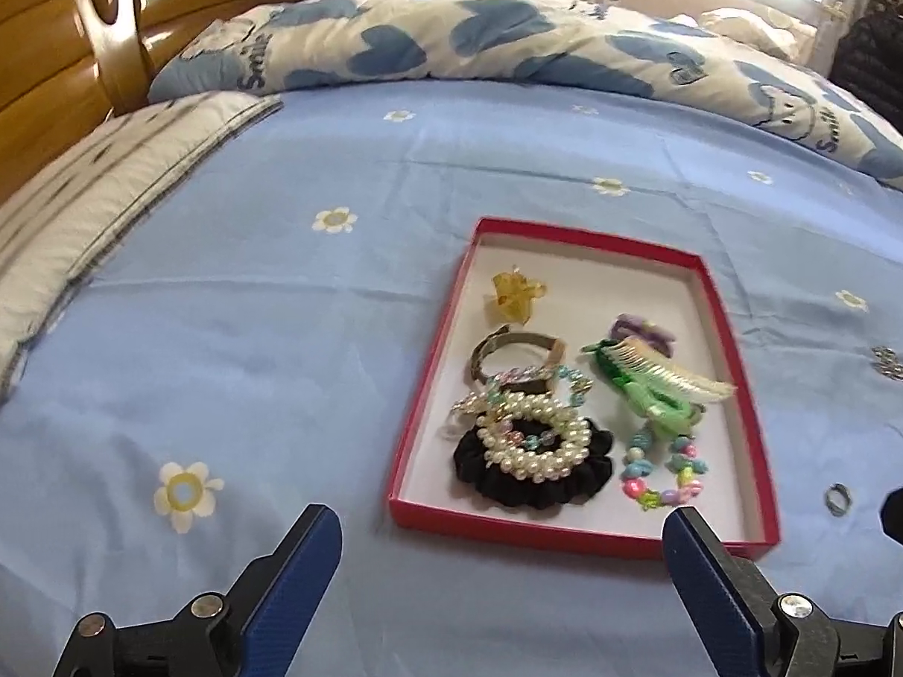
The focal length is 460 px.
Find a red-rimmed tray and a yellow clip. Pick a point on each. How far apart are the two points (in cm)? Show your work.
Red-rimmed tray: at (727, 345), depth ~ 32.5 cm
Yellow clip: at (515, 293), depth ~ 33.8 cm
Difference in the image plane ~ 16.8 cm
Depth difference = 33.8 - 32.5 = 1.3 cm
Total distance = sqrt(difference in the image plane**2 + depth difference**2) = sqrt(16.8**2 + 1.3**2) = 16.9 cm
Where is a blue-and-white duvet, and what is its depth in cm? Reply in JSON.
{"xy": [523, 48], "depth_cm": 71.1}
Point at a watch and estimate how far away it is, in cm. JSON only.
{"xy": [515, 349], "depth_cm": 32.5}
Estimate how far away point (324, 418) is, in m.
0.270
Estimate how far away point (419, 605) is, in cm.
20.1
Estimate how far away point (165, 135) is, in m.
0.452
